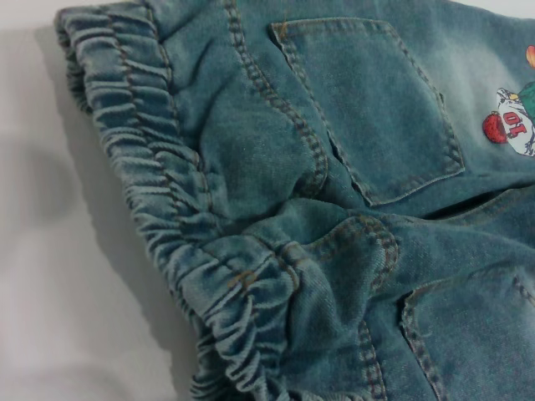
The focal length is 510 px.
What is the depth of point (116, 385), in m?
0.182
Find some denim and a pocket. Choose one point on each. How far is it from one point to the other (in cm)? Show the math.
Denim: pixel (331, 215), depth ≈ 22.8 cm
Pocket: pixel (378, 104), depth ≈ 29.7 cm
Gap in the image plane ≈ 7.3 cm
Depth gap = 29.7 − 22.8 = 6.9 cm
Distance = √(gap in the image plane² + depth gap²) = √(7.3² + 6.9²) = 10.0 cm
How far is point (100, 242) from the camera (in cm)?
19.8
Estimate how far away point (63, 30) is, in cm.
20.5
